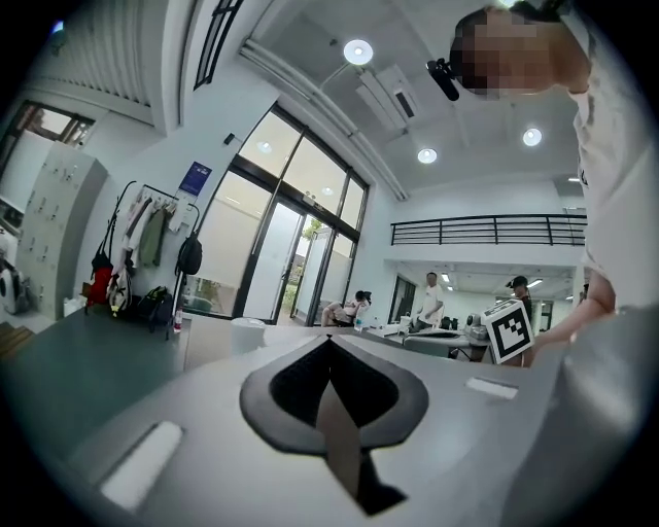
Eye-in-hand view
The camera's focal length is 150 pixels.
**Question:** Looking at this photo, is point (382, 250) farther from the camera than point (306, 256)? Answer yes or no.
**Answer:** Yes

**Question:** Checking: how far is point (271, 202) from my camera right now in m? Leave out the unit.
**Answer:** 2.58

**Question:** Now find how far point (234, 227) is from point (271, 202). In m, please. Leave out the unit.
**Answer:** 0.79

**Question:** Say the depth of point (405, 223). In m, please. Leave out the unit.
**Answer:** 4.69

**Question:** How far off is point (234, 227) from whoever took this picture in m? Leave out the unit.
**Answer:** 2.25

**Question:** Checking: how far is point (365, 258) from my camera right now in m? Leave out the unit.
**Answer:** 4.05

